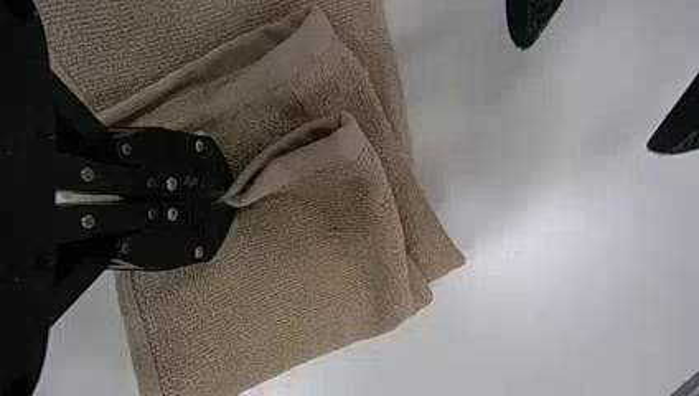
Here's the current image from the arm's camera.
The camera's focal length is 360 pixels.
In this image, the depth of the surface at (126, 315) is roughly 19.5 cm.
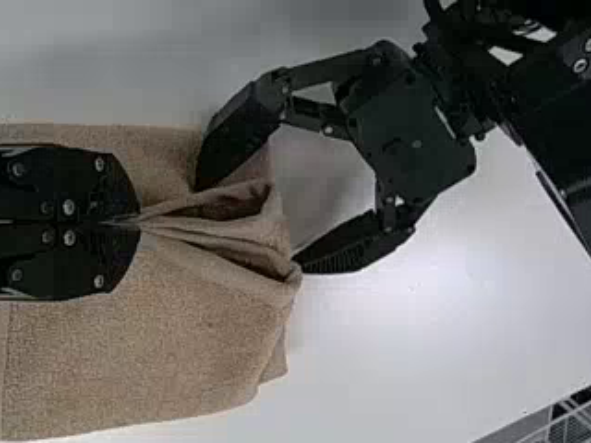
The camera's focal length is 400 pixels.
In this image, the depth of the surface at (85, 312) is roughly 25.7 cm.
